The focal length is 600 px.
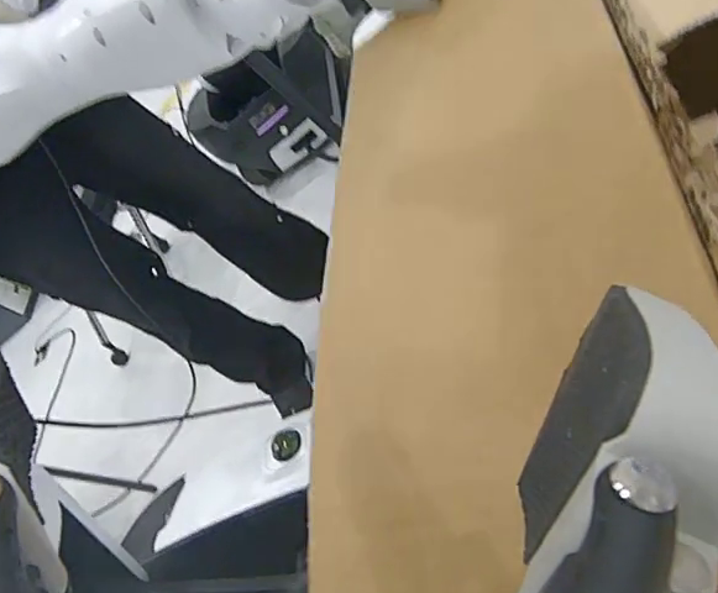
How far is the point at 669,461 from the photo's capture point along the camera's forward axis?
3.14 inches

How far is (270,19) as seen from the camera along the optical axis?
43.0cm

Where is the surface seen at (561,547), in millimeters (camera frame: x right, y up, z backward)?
(25, -32, -77)

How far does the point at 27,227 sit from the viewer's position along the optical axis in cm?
80.8

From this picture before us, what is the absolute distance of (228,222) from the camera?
100.0 centimetres

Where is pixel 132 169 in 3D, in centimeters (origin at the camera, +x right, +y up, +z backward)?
(-35.3, 18.2, -89.7)

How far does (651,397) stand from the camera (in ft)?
0.262

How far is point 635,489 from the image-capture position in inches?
2.91

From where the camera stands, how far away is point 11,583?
0.219 ft

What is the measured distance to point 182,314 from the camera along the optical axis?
0.991 meters

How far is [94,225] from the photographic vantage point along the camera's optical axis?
883mm
